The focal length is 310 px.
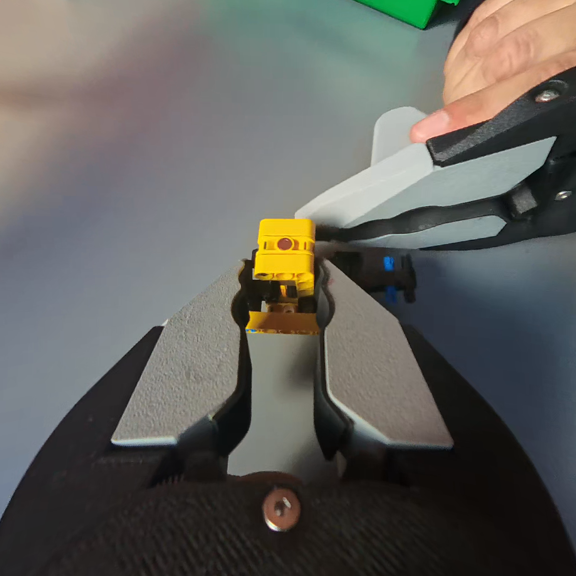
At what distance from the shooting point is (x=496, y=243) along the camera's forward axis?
0.172 metres

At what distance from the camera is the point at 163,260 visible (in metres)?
0.178

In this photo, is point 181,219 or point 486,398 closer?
point 486,398

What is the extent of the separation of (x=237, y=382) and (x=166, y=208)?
0.151 meters

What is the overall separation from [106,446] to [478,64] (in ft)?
0.669

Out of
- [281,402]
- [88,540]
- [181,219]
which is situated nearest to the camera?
[88,540]

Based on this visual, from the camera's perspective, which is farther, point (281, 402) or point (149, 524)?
point (281, 402)

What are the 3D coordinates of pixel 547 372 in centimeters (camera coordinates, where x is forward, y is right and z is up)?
(16.9, 14.1, -4.6)

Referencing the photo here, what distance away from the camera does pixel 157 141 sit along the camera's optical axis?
0.212 meters

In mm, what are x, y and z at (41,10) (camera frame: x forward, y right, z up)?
(257, -203, 228)

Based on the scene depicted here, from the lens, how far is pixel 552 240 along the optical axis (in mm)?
205

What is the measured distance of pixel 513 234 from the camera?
0.541ft

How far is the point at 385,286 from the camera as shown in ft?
0.500

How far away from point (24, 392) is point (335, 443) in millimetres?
154

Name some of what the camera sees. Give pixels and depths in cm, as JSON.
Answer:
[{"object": "small yellow lego vehicle", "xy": [285, 247], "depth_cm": 12.3}, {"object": "grey table", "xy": [115, 183], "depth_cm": 19.6}]

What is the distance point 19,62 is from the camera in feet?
0.759

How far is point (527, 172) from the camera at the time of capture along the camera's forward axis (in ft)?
0.406

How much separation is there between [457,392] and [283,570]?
0.053 meters
